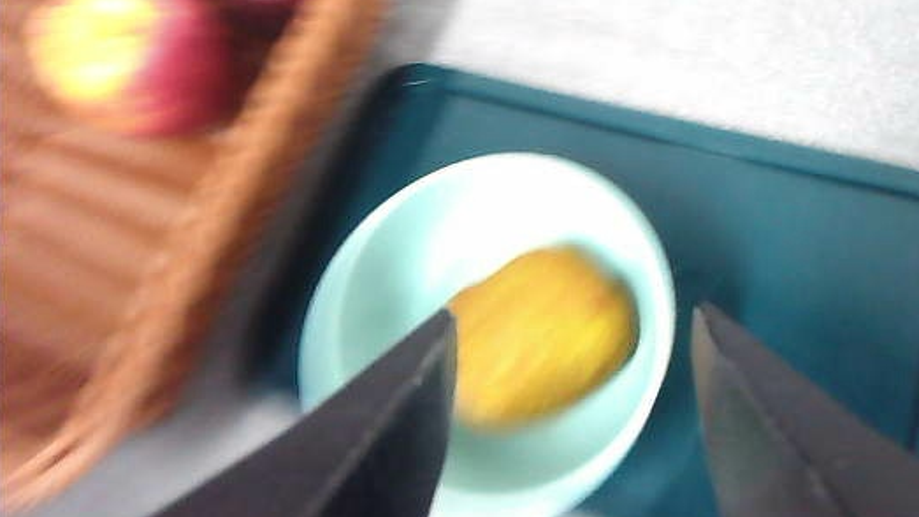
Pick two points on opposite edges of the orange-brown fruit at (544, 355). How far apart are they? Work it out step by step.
Real span ≈ 5.2 cm
Edges: (494, 272), (574, 403)
Span in pixels = √((574 - 494)² + (403 - 272)²) = 153 px
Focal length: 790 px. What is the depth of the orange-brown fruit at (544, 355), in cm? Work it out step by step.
Depth = focal length × real span / span in pixels = 790 × 5.2 / 153 = 26.8 cm
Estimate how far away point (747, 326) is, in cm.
29.3
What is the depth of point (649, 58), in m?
0.354
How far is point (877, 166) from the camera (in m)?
0.302
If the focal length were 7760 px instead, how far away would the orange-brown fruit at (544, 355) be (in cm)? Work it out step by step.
Depth = focal length × real span / span in pixels = 7760 × 5.2 / 153 = 263.7 cm
